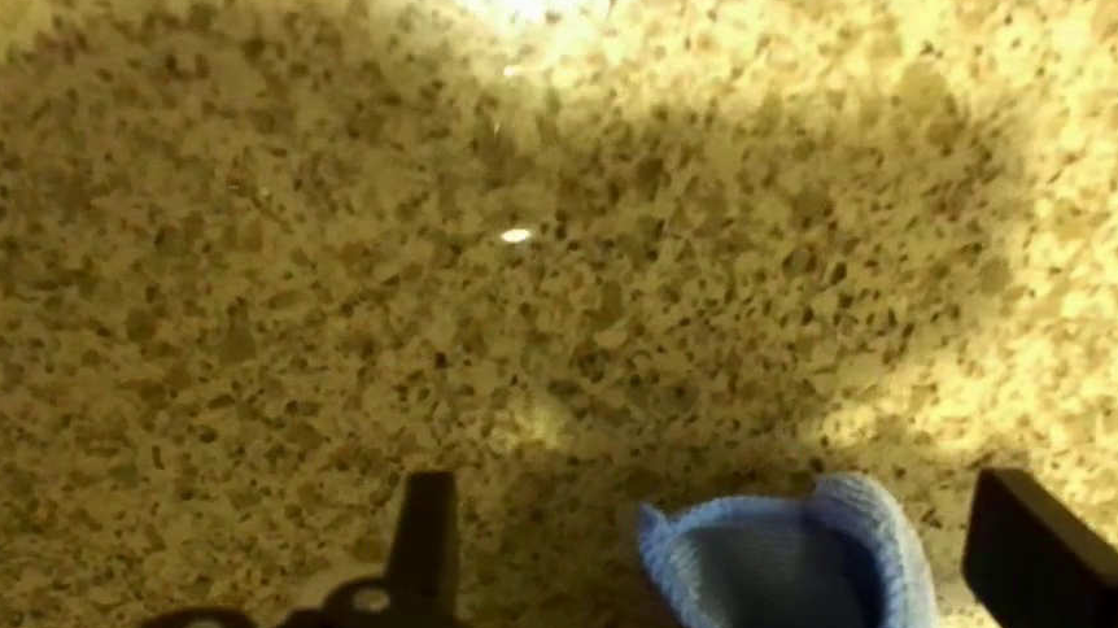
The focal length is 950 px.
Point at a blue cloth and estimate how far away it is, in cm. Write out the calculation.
Position in the image: (791, 578)
Edge pixels: (669, 603), (931, 587)
Apparent size = sqrt((931 - 669)^2 + (603 - 587)^2) = 262 px
Actual size ≈ 5.1 cm
Distance from the camera = focal length * actual size / apparent size = 950 * 5.1 / 262 = 18.5 cm
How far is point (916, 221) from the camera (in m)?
0.195
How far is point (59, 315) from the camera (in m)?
0.196
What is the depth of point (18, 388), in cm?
20.2
